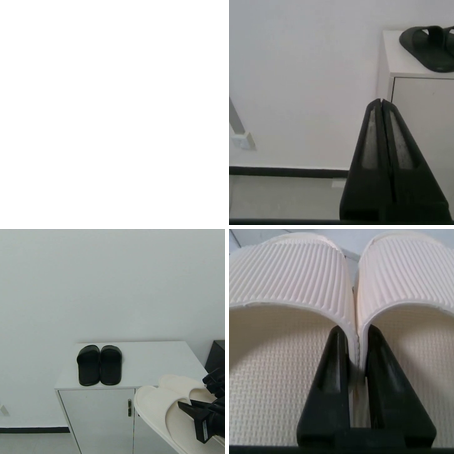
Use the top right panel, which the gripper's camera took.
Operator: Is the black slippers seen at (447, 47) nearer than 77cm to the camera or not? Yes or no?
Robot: Yes
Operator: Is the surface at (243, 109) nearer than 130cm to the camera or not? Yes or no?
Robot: Yes
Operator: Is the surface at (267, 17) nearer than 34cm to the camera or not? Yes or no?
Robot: No
